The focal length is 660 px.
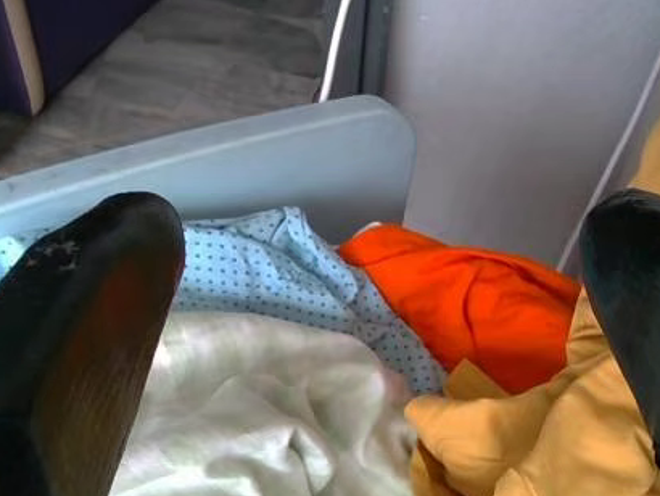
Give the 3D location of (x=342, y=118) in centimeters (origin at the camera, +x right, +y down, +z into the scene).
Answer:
(0.8, -8.5, 41.0)

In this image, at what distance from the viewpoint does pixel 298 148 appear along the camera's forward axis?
39.9 centimetres

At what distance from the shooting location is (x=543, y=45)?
0.784 meters

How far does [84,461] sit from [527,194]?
914mm

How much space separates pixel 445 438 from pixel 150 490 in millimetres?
137

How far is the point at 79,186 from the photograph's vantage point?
13.39 inches

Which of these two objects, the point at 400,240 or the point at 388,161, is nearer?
the point at 400,240

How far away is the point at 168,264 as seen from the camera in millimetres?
98

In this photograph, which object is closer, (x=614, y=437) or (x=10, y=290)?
(x=10, y=290)

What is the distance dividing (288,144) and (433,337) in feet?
0.481

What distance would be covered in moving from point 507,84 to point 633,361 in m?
0.800

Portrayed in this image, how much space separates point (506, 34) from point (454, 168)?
209 mm

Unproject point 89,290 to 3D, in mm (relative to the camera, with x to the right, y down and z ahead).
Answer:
(-26, 4, 70)

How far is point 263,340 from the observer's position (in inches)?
12.88

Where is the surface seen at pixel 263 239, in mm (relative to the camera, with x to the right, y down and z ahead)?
(-37, -6, 365)

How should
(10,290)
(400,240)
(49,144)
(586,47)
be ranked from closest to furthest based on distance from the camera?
(10,290) < (400,240) < (586,47) < (49,144)

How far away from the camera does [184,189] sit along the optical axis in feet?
1.208

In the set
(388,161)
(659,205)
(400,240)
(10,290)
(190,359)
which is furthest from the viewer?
(388,161)

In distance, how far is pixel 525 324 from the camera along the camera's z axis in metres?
0.366

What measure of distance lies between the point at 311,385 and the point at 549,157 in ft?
2.224

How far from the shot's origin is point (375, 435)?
318mm

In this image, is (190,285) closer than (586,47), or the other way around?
(190,285)

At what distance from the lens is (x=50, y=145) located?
4.151 feet
